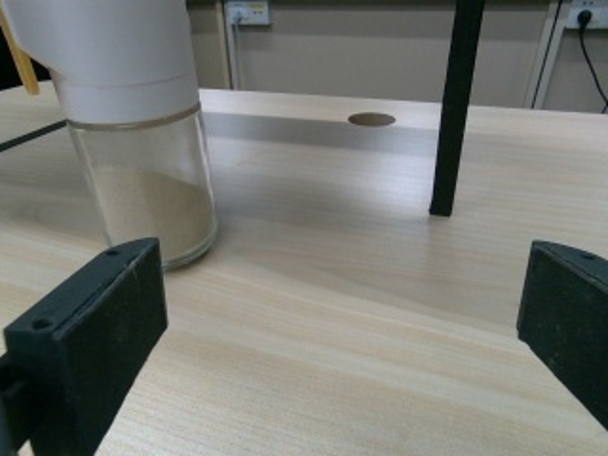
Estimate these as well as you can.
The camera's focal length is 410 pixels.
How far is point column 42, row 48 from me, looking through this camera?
19cm
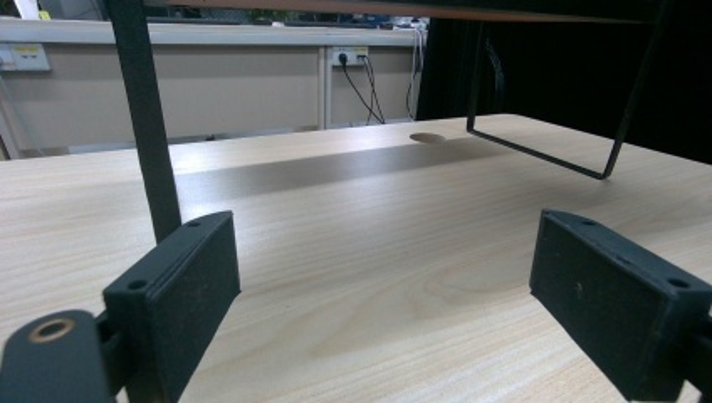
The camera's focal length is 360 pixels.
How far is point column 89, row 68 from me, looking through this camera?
115cm
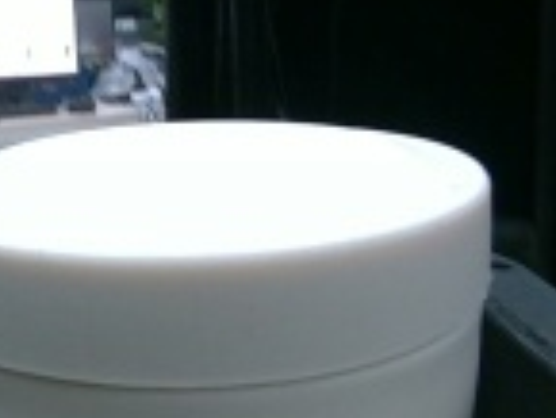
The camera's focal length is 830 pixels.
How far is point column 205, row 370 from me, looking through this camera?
6cm
